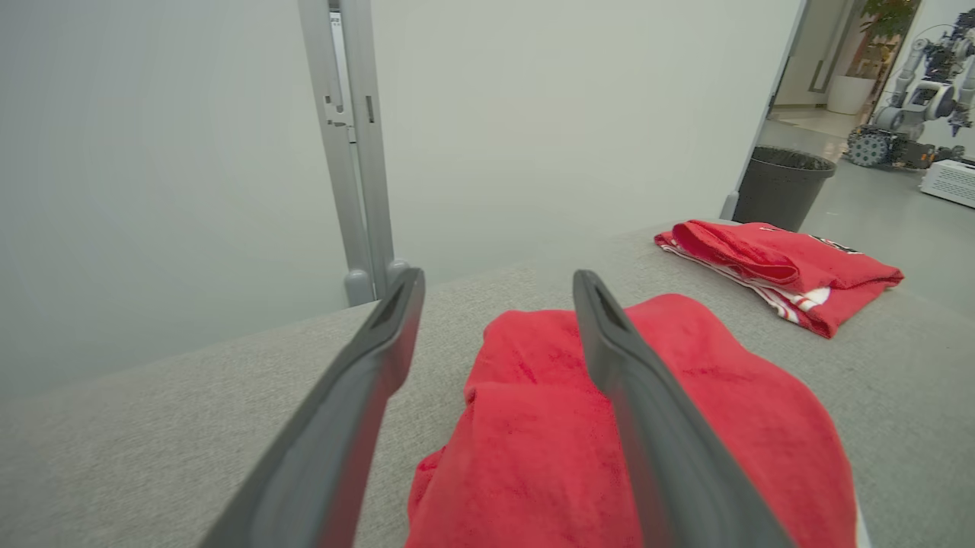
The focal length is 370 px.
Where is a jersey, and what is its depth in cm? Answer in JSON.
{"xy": [784, 266], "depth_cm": 35.2}
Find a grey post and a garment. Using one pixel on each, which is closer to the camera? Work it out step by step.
Grey post: at (358, 153), depth ≈ 53.4 cm
Garment: at (524, 427), depth ≈ 13.5 cm
Comparison: 13.5 < 53.4
Closer: garment
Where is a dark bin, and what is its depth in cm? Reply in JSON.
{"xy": [784, 182], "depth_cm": 113.5}
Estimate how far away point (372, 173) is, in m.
0.56
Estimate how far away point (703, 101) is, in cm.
81.3
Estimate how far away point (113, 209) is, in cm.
42.7
